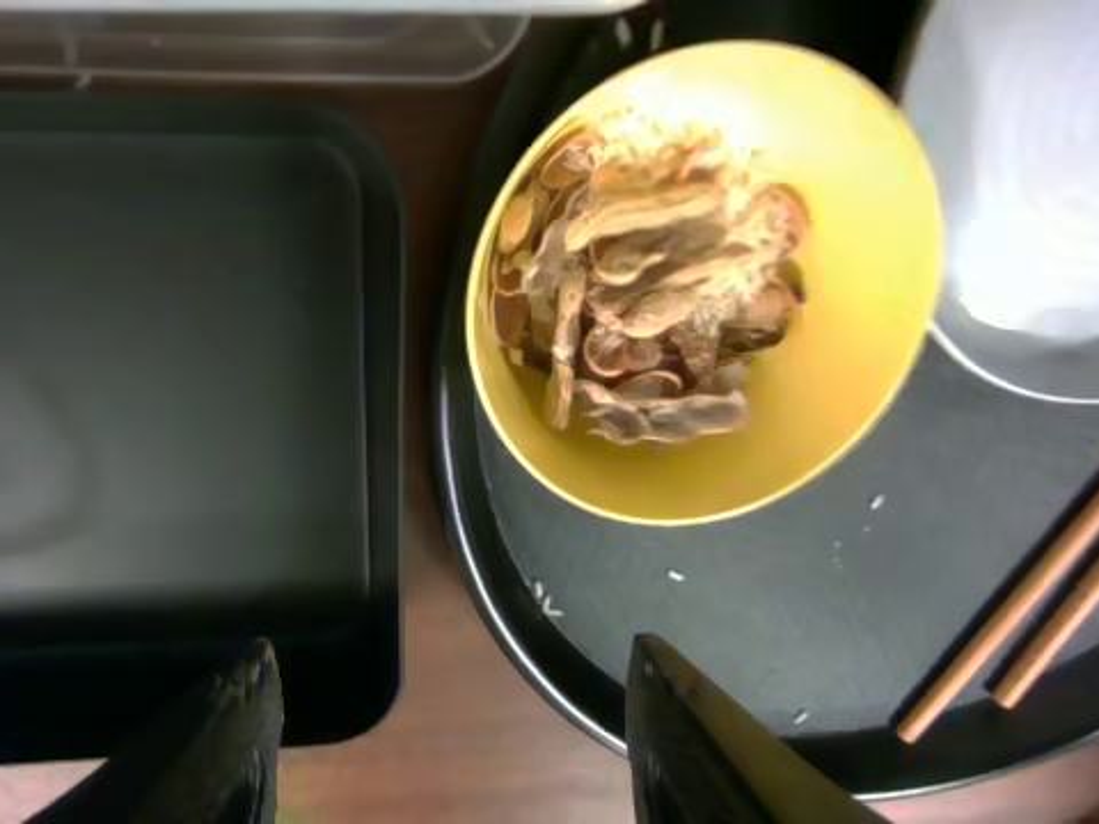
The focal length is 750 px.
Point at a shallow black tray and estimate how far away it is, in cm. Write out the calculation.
Location: (49, 390)
Edge pixels: (64, 97), (64, 756)
Size in pixels = 756 - 97 = 659 px
Real size ~ 19.2 cm
Distance = focal length * real size / size in pixels = 750 * 19.2 / 659 = 21.9 cm
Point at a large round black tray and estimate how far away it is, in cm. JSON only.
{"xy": [756, 619], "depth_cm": 28.1}
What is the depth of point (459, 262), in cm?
21.5
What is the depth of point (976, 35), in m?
0.201
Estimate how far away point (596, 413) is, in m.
0.207
